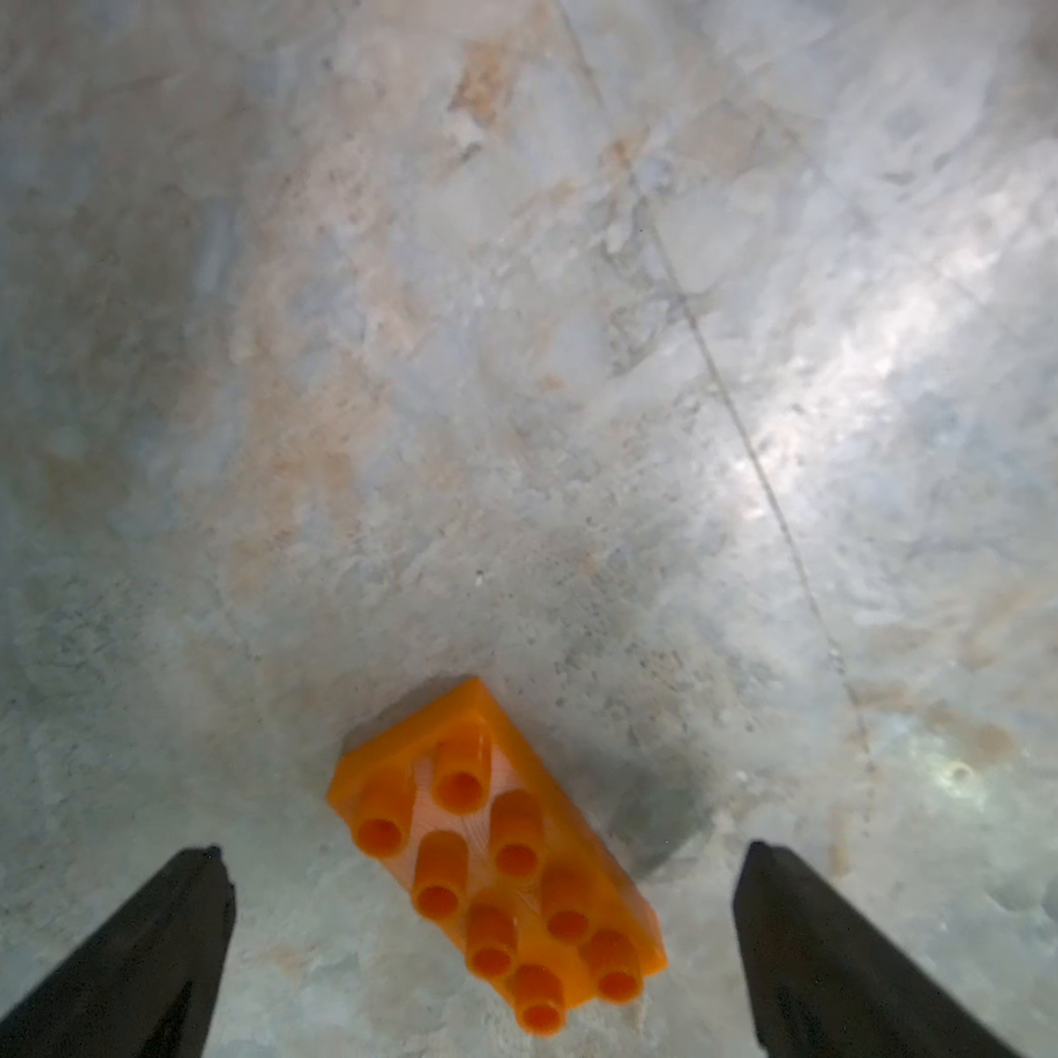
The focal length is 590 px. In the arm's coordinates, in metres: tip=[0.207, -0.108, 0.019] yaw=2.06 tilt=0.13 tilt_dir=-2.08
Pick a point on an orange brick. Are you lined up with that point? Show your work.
Orange brick: pixel (495, 852)
Spot straight below the gripper: (480, 854)
Offset right in the picture ≈ 0.002 m
Offset up in the picture ≈ 0.002 m
Picture right, in the arm's axes = (cos(yaw), sin(yaw)) = (cos(2.06), sin(2.06)) = (-0.470, 0.883)
Picture up, in the arm's axes = (-sin(yaw), cos(yaw)) = (-0.883, -0.470)
Move = offset right * picture right + offset up * picture up = 0.002 * (-0.470, 0.883) + 0.002 * (-0.883, -0.470) = (-0.003, 0.001) m
Goal = tip + move = (0.207, -0.108) + (-0.003, 0.001) = (0.204, -0.107) m
Length of the move = sqrt((-0.003)^2 + 0.001^2) = 0.003 m
Lined up (within 0.02 m)? 0.003 < 0.02, so yes
